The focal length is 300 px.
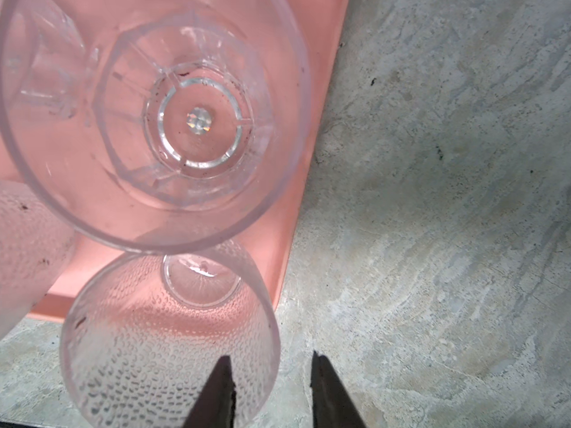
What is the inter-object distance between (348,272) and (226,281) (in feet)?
0.259

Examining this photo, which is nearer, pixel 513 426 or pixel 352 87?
pixel 352 87

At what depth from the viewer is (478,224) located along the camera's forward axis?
8.31 inches

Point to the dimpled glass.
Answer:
(156, 354)

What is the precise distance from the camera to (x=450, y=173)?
0.660 ft

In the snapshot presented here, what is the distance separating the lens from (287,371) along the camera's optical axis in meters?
0.207

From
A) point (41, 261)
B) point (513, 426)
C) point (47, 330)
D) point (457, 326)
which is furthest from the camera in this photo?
point (513, 426)

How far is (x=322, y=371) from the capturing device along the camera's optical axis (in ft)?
0.288

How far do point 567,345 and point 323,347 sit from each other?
0.608ft

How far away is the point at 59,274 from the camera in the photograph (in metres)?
0.152

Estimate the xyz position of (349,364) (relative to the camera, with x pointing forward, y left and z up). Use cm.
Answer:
(21.3, -4.3, -9.6)

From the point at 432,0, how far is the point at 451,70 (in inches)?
1.57

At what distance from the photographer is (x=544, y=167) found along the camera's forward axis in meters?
0.211

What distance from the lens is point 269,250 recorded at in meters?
0.185

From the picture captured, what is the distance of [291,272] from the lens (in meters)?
0.197

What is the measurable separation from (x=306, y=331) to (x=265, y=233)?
0.070m

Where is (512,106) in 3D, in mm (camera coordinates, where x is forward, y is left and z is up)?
(200, -144, 65)

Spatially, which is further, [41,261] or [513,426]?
[513,426]
